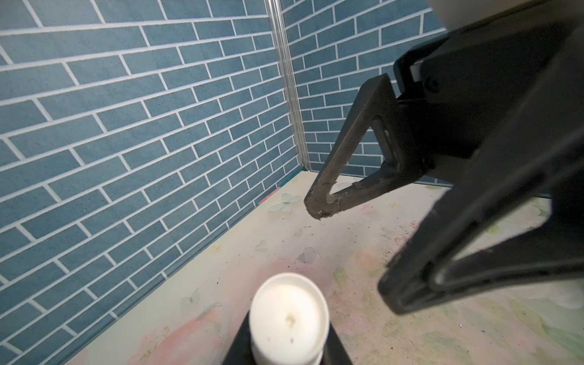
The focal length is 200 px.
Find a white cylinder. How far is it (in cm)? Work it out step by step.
Location: (289, 312)
Edges: (249, 318), (329, 318)
Apparent span = 329 − 249 = 80 px
Actual span ≈ 2.4 cm
Distance = focal length × actual span ÷ apparent span = 200 × 2.4 ÷ 80 = 6.0 cm
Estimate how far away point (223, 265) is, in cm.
51.8
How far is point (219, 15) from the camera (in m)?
0.548
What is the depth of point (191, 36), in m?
0.506
